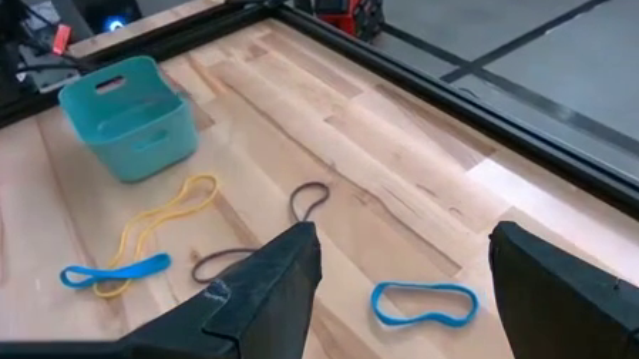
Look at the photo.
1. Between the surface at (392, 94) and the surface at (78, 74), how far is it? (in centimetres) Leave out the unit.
41.8
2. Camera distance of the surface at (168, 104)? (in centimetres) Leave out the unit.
55.1
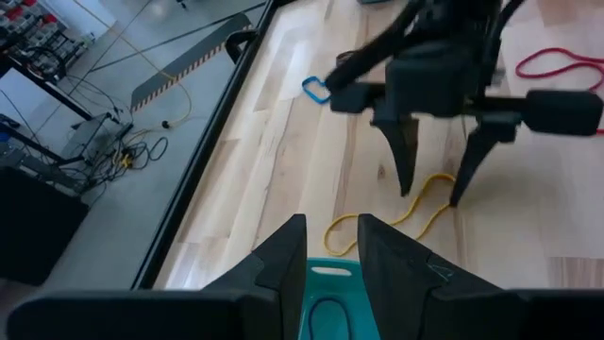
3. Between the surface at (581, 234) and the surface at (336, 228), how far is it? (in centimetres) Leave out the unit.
19.5
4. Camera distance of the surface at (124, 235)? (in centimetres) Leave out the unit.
192.8
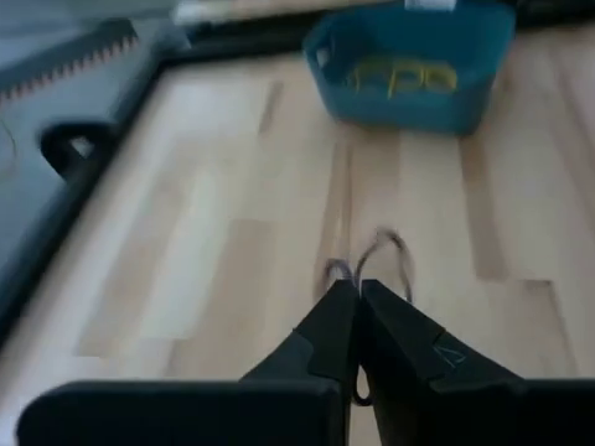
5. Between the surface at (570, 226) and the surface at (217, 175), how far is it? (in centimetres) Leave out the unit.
26.9
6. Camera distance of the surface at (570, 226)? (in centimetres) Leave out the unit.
24.8
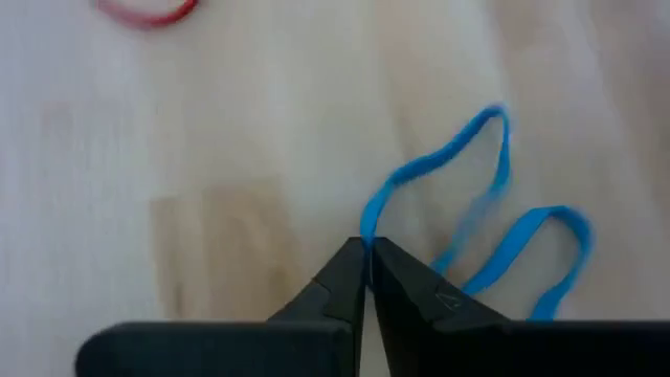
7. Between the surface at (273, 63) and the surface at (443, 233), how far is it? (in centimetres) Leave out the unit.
8.4
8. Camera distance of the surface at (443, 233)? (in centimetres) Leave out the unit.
11.7
